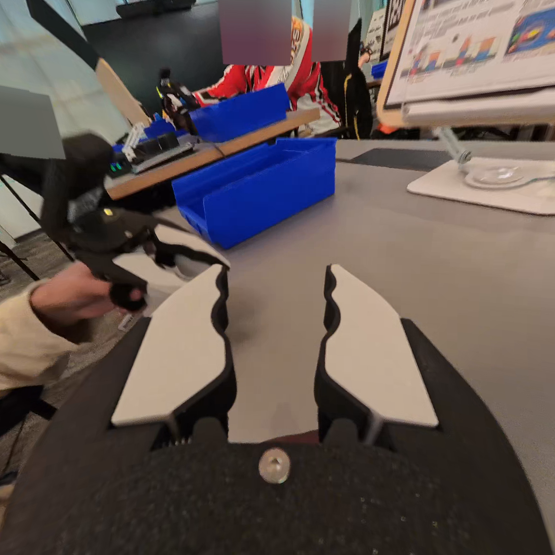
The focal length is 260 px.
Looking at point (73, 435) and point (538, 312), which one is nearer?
point (73, 435)

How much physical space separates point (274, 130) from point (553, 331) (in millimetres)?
885

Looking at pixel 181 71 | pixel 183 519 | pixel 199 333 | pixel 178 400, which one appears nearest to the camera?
pixel 183 519

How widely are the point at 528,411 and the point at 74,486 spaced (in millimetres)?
248

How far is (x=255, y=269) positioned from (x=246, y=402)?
21.2 centimetres

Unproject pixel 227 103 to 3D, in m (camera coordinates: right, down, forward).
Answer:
(-0.152, -0.527, 0.811)

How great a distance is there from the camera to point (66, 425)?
0.190ft

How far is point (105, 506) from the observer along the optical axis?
4.3cm

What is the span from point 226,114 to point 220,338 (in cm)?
91.5

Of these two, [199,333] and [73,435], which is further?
[199,333]

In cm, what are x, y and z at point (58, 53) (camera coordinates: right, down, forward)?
(-294.9, -300.5, 361.2)

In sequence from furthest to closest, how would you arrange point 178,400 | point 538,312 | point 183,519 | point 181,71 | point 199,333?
point 181,71
point 538,312
point 199,333
point 178,400
point 183,519

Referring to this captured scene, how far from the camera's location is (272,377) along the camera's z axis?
0.794ft

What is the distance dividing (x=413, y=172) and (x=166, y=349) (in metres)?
0.609

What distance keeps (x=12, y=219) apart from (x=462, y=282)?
5499 mm

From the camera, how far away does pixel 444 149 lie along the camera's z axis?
0.595m

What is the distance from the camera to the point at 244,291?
0.360 metres

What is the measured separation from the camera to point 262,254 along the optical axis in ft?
1.408

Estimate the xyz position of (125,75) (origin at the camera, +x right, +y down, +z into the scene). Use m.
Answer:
(-1.759, -2.330, 3.098)

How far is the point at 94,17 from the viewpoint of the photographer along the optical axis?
3.610 meters

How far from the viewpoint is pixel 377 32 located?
2.902 m

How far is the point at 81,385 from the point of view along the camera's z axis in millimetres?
67

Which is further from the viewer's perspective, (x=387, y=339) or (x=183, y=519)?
(x=387, y=339)
